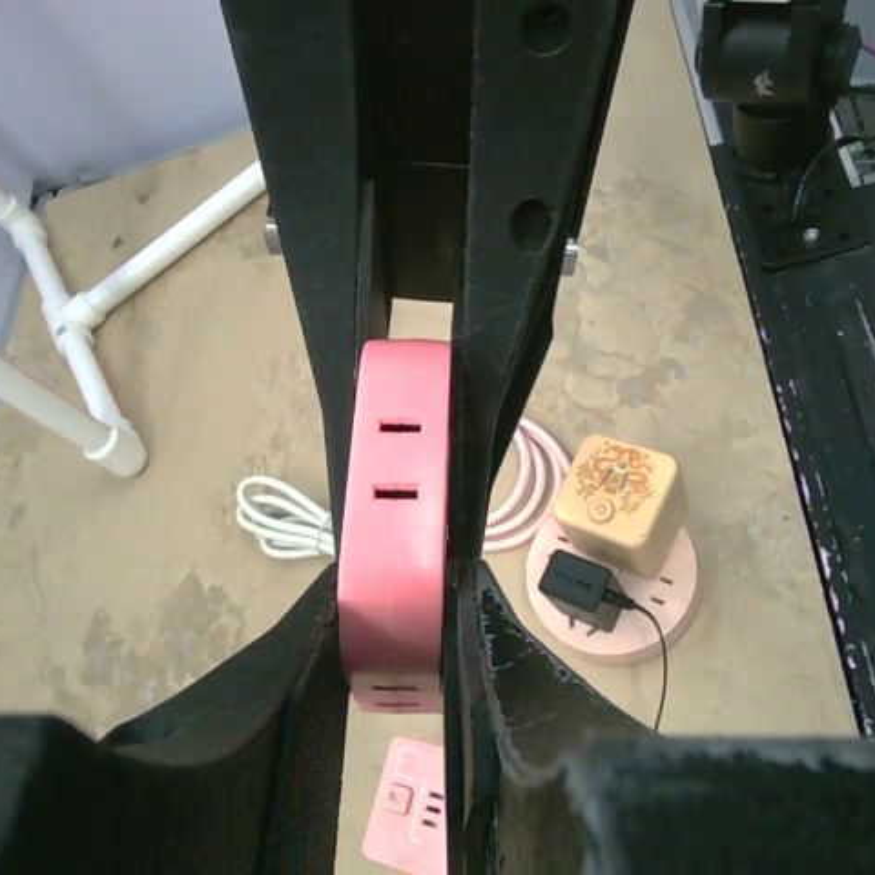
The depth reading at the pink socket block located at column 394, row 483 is 12.8 cm.
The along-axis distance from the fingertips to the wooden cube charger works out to 17.3 cm.
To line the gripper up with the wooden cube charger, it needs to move 9.7 cm to the right.
